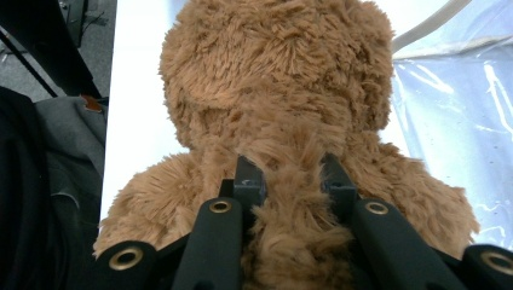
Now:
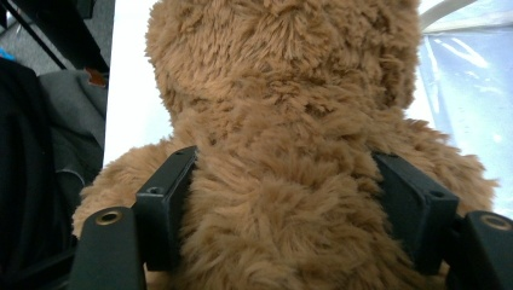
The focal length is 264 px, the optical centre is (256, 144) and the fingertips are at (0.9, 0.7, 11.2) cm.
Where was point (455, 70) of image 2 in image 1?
[418, 91]
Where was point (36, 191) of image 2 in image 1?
[32, 215]
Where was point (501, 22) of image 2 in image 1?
[449, 51]
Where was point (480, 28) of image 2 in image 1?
[436, 56]
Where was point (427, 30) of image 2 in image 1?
[394, 57]
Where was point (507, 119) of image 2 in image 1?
[466, 131]
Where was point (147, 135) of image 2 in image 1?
[145, 159]
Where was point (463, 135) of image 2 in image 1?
[430, 147]
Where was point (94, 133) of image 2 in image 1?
[91, 156]
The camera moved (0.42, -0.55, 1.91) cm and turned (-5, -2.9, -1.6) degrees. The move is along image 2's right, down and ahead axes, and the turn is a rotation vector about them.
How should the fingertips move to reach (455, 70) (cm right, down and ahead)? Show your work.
Same point in image 1: (418, 91)
Lens distortion: small, but the point shifts too little to triangulate reliably
Depth ~ 20.4 cm
Right of the camera ~ 15.6 cm
Down from the camera ~ -5.8 cm
Offset = (right, down, depth) - fingertips = (15.6, -5.8, 20.4) - (0.9, 0.7, 11.2) = (14.7, -6.5, 9.2) cm
If I closed now, would that point be between the fingertips? no
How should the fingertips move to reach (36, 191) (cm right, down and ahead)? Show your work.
Same point in image 1: (32, 215)
Lens distortion: small
With the camera's turn undone = (32, 215) rotated by (5, 2.9, 1.6) degrees = (56, 183)
Parallax in x = 56 - 36 = 20 px
Pixels from centre = 56 - 256 = -200 px
Depth = (focal length * move right - pixels from centre * move ahead) / parallax = (264 * 0.42 - (-200) * 1.91) / 20 = (110.88 - (-382)) / 20 = 492.88 / 20 = 24.6 cm
Right of the camera ~ -20.7 cm
Down from the camera ~ 4.4 cm
Offset = (right, down, depth) - fingertips = (-20.7, 4.4, 24.6) - (0.9, 0.7, 11.2) = (-21.6, 3.7, 13.4) cm
If I closed now, would that point be between the fingertips? no
